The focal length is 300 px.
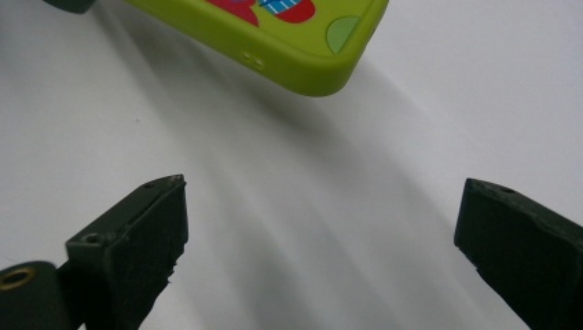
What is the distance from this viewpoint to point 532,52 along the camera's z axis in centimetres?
20.7

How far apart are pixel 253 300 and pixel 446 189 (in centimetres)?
11.0

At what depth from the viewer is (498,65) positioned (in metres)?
0.199

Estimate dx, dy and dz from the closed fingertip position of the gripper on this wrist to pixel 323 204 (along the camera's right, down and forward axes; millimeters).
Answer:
(7, 11, 35)

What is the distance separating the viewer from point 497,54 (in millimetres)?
204

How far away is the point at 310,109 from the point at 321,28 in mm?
75

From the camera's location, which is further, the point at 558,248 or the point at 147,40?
the point at 147,40

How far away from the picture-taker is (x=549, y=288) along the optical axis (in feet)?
0.210

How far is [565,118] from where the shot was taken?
0.597ft

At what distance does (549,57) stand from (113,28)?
0.294 meters

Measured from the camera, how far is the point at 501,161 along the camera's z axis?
16.5 centimetres

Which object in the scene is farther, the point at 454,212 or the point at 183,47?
the point at 183,47

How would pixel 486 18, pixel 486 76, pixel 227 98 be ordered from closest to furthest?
pixel 227 98
pixel 486 76
pixel 486 18

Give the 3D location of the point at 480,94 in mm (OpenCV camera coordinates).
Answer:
(119, -45, 186)

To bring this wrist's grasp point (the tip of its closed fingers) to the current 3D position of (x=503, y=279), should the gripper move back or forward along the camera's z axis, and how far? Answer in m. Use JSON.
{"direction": "back", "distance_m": 0.038}

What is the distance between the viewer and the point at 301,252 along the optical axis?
0.136m

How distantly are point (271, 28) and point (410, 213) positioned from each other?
0.354ft

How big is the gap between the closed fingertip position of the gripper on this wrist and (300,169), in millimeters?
43

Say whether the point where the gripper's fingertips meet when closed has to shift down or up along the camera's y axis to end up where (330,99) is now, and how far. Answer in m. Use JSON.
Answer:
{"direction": "up", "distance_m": 0.047}

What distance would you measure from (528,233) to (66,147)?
19.0 cm

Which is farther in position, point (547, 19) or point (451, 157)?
point (547, 19)

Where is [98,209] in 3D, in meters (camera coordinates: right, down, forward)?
(-0.090, 0.020, 0.138)

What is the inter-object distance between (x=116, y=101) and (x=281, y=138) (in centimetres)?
9.5

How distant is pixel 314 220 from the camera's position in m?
0.143

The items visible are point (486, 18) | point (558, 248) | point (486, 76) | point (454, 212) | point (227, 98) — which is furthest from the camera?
point (486, 18)

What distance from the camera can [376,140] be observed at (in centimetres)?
16.5

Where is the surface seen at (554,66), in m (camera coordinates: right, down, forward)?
(0.180, -0.068, 0.202)
